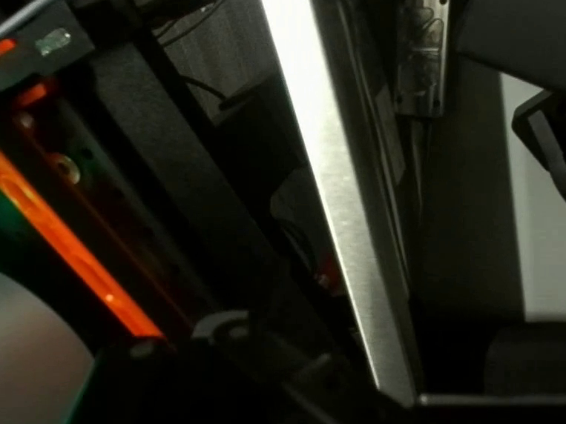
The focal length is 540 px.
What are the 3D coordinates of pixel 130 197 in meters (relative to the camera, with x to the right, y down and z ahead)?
(-0.078, -0.008, 0.289)

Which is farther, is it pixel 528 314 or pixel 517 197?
pixel 528 314

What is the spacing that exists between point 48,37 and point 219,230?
12.7 cm

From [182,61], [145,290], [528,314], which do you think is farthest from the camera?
[182,61]

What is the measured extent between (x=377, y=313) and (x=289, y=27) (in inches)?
4.44

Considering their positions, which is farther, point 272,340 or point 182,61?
point 182,61

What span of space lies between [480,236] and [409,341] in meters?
0.065

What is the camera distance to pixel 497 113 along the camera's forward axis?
21.3 cm

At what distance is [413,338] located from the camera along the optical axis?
227mm

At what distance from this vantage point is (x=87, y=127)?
27.3 centimetres

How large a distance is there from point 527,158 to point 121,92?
0.613ft

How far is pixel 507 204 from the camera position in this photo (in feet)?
0.769

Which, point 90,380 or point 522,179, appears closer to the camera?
point 90,380

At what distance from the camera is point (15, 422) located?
0.314 meters

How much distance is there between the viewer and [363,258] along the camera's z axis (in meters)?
0.197

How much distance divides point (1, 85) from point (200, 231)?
11.5 cm

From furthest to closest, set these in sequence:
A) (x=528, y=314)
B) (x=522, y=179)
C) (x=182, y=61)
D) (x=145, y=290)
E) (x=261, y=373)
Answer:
(x=182, y=61), (x=145, y=290), (x=528, y=314), (x=522, y=179), (x=261, y=373)

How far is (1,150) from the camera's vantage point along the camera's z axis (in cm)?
26.4

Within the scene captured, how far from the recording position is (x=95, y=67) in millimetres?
261

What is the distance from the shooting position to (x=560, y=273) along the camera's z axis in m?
0.243

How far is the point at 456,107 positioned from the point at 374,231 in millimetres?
69

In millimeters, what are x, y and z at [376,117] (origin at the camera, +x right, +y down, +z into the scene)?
(33, -34, 190)

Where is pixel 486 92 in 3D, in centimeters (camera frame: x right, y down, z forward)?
(8.1, -4.8, 21.0)
